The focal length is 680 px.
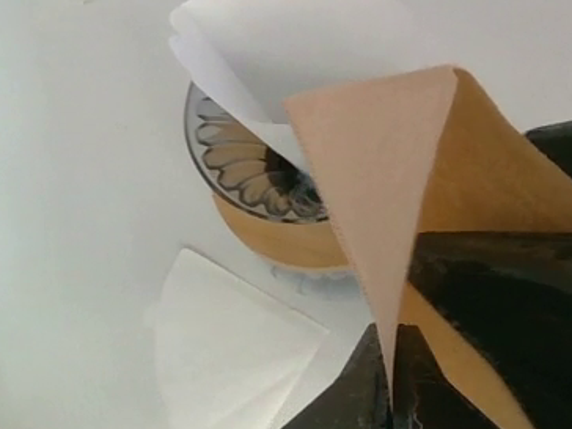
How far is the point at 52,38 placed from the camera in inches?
21.94

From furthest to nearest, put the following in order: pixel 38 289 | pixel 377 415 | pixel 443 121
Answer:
pixel 38 289 → pixel 443 121 → pixel 377 415

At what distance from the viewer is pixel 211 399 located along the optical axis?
0.44 metres

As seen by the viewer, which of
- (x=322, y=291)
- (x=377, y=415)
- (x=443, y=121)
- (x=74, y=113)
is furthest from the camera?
(x=74, y=113)

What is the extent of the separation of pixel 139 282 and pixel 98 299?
0.03 metres

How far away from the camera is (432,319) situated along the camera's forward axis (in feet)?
0.39

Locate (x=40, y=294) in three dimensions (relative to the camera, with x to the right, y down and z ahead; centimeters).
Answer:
(-16.3, 5.5, 48.6)

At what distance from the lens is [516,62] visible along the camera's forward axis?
487 millimetres

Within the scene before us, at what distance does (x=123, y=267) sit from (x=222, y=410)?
0.12 meters

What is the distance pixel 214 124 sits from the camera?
33.1 cm

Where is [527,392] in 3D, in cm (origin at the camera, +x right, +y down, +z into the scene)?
(4.1, 3.0, 10.8)

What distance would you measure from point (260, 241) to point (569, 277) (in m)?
0.27

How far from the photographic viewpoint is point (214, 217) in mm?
484

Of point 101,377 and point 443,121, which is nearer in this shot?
point 443,121

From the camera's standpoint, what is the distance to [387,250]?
11.1cm

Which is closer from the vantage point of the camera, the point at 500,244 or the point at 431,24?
the point at 500,244

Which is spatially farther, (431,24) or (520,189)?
(431,24)

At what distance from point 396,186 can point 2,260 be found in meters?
0.44

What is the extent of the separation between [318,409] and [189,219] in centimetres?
39.8

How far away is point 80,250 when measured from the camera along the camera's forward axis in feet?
1.61

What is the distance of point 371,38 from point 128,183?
0.824 feet

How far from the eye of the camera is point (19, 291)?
489 millimetres

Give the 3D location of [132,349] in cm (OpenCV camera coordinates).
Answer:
(-9.8, 8.9, 46.1)
